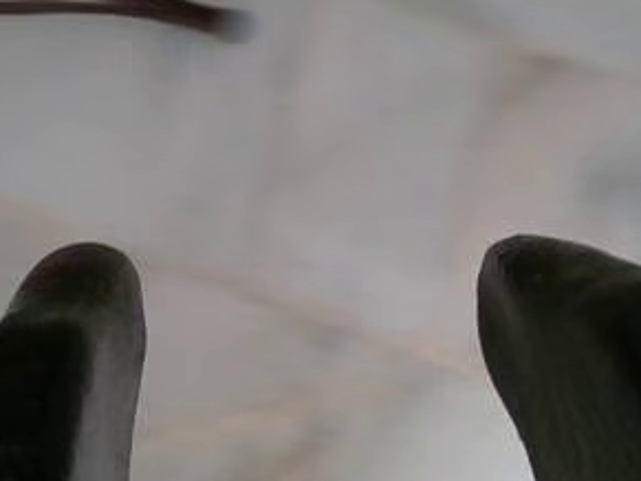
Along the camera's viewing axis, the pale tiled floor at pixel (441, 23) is 0.77 meters out.
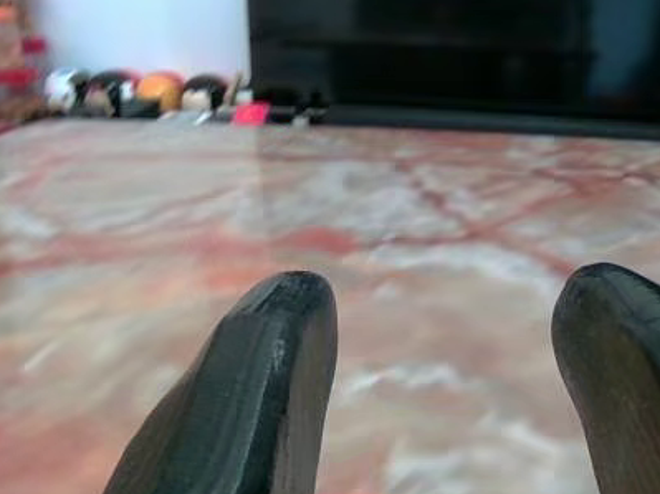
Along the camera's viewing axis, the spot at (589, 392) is 0.09 meters out.
